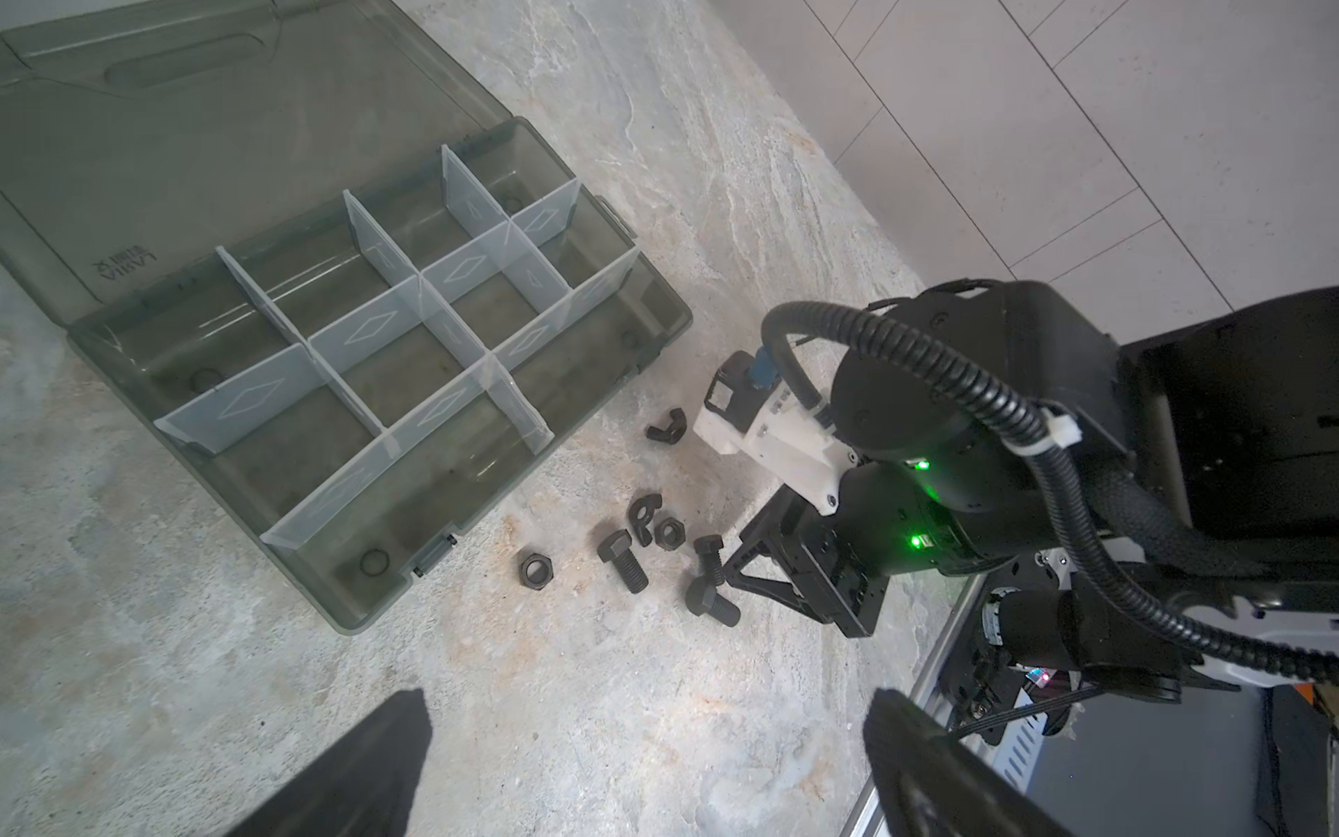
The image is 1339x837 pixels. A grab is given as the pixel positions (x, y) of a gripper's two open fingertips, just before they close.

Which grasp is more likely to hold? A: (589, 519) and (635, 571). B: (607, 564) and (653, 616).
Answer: A

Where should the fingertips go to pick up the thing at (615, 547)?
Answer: [[598, 525], [626, 564]]

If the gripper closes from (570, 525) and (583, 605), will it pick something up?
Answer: No

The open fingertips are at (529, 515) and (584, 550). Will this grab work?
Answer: No

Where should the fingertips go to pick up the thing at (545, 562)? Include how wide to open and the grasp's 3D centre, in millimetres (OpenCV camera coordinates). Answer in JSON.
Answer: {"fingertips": [[522, 538], [546, 607]], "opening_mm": 45, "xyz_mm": [-77, 81, 316]}

